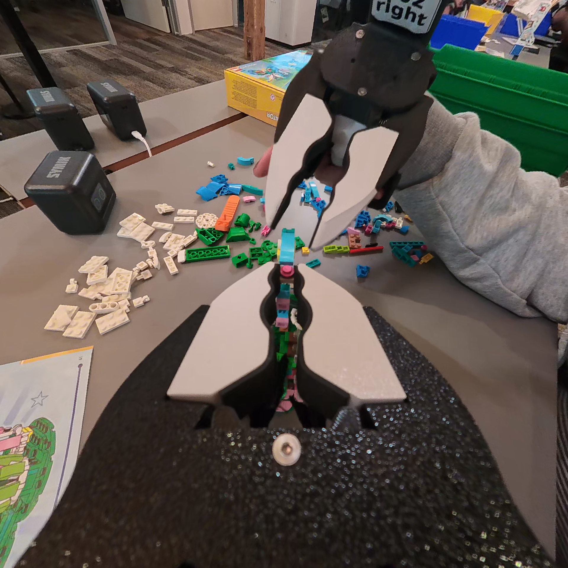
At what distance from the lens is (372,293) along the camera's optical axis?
0.885 feet

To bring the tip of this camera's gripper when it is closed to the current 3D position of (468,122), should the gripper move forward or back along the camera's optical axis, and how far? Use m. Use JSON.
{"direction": "forward", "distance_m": 0.065}

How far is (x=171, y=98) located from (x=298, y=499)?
674 mm

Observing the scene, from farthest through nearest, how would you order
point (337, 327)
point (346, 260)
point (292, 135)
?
point (346, 260) > point (292, 135) > point (337, 327)

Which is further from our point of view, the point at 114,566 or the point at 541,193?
the point at 541,193

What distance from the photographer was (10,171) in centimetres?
32.4

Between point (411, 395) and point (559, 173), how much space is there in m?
0.525

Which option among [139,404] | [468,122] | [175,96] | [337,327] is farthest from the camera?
[175,96]

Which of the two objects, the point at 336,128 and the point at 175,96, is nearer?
the point at 336,128

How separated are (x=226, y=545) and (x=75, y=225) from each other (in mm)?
331

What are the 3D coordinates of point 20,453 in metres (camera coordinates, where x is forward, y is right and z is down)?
(0.162, -0.179, 0.116)

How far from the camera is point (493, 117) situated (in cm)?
35.8

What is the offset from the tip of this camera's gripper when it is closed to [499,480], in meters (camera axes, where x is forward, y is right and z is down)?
(-0.095, 0.044, 0.050)

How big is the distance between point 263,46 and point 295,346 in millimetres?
4018

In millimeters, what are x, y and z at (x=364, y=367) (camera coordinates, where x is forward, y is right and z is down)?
(71, 24, 25)

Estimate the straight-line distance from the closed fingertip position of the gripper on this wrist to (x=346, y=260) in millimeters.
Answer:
170

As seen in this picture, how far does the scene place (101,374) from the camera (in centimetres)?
19.5

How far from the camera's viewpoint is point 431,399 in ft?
0.207

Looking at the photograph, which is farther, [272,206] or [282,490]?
[272,206]

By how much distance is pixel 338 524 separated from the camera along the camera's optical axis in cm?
4.0

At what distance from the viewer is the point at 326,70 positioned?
0.521ft

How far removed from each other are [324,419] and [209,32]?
5.174 meters

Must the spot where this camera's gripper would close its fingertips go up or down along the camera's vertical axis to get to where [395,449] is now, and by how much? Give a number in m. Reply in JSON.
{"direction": "down", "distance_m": 0.044}

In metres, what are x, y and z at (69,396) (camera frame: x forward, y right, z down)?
(0.184, -0.166, 0.087)

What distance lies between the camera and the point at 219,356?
0.074 metres

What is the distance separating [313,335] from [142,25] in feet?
17.662

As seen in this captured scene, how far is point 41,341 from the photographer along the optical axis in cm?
20.5
